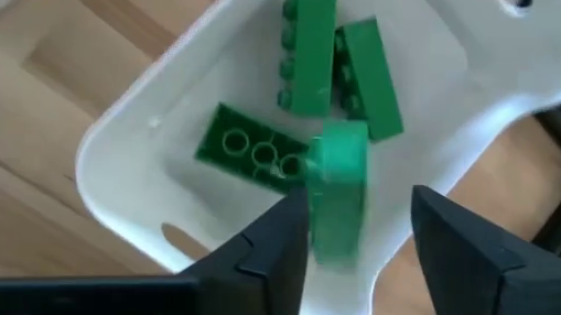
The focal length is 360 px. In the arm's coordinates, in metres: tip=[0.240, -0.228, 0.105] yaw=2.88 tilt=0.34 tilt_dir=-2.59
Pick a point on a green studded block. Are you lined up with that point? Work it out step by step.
Green studded block: pixel (363, 77)
Where the gripper would land: (308, 153)
Offset right in the picture ≈ 0.026 m
Offset up in the picture ≈ 0.041 m
Picture right, in the arm's axes = (cos(yaw), sin(yaw)) = (cos(2.88), sin(2.88)) = (-0.966, 0.259)
Picture up, in the arm's axes = (-sin(yaw), cos(yaw)) = (-0.259, -0.966)
Move = offset right × picture right + offset up × picture up = 0.026 × (-0.966, 0.259) + 0.041 × (-0.259, -0.966) = (-0.036, -0.033) m
New position = tip + move = (0.240, -0.228) + (-0.036, -0.033) = (0.204, -0.261) m
Distance to move = √((-0.036)² + (-0.033)²) = 0.049 m
Lined up (within 0.02 m)? 0.049 ≥ 0.02, so no
